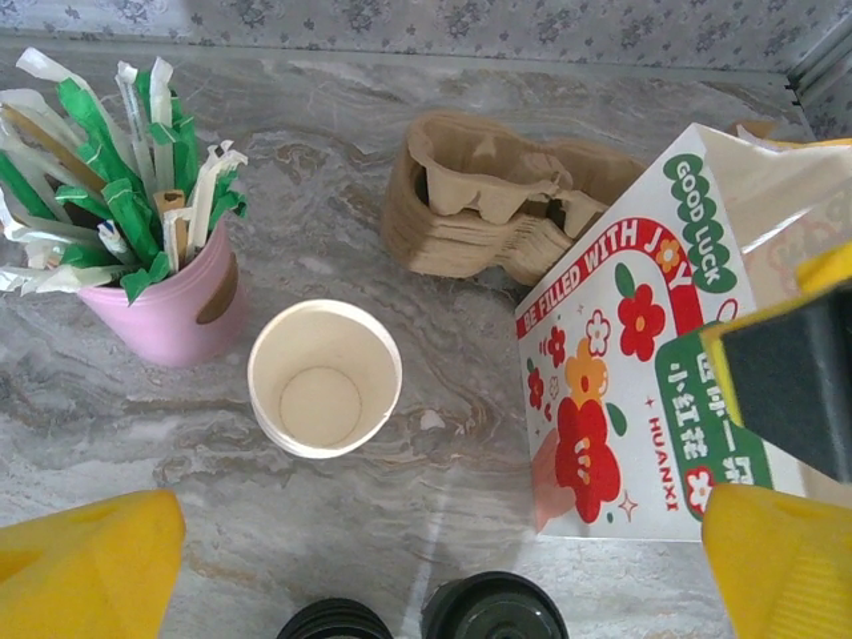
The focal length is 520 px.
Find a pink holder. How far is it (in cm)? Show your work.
Location: (188, 318)
Endpoints: (120, 336), (239, 279)
Span in the image = √((239 − 120)² + (336 − 279)²) = 132 px
Physical span ≈ 9.1 cm
Distance from the camera = focal length × physical span ÷ span in the image = 520 × 9.1 ÷ 132 = 35.8 cm
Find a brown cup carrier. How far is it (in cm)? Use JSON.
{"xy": [549, 192], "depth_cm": 37.5}
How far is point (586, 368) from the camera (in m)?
0.375
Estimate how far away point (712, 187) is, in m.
0.265
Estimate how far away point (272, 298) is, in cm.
47.3
